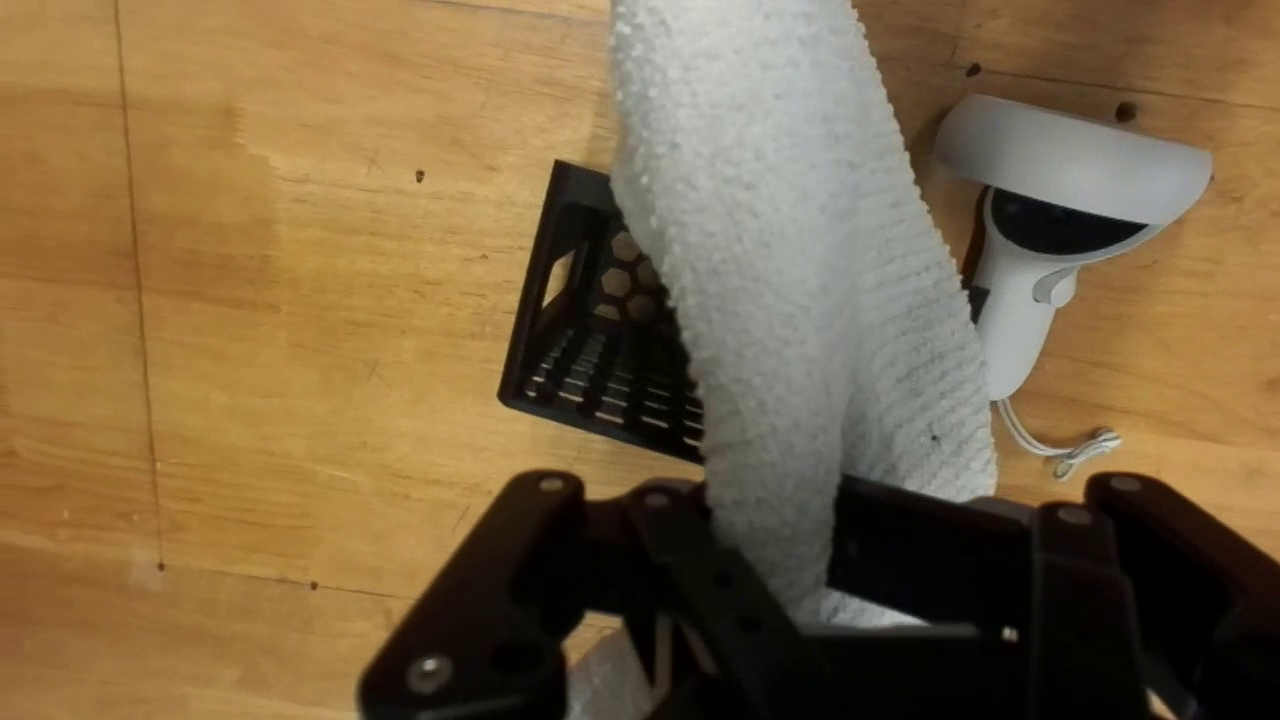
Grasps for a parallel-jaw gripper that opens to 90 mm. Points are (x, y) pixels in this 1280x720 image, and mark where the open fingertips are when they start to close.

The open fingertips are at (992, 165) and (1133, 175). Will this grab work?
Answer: No

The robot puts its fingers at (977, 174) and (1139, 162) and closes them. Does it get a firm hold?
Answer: No

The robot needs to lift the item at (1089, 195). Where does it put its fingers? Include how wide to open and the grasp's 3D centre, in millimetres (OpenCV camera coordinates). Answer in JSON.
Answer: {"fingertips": [[1031, 236], [1095, 100]], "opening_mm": 52, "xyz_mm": [158, -73, 276]}

